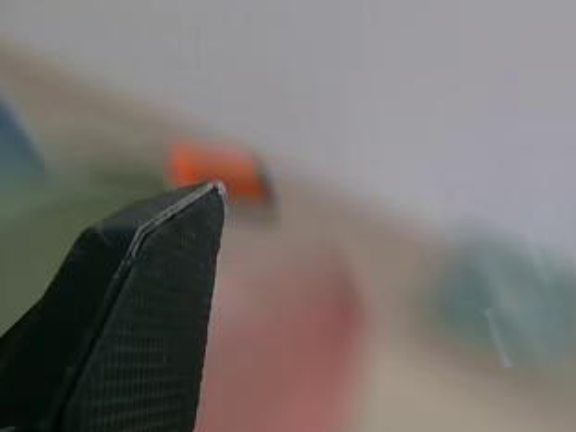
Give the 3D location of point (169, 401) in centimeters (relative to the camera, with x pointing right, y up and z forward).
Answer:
(-1.3, -2.0, 8.4)

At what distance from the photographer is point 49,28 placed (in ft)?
2.73

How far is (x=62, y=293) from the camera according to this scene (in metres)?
0.07

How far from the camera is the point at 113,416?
0.230 feet

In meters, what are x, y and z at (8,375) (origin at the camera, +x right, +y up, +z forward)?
(-0.023, -0.013, 0.065)

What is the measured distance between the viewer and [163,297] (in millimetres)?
83

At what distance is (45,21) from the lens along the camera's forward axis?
32.80 inches

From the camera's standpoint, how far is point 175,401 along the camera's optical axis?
86 millimetres

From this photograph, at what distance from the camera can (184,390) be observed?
90 mm

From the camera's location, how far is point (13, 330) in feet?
0.23

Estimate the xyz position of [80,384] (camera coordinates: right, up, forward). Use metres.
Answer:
(-0.017, -0.014, 0.064)

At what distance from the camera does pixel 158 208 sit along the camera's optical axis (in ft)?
0.29
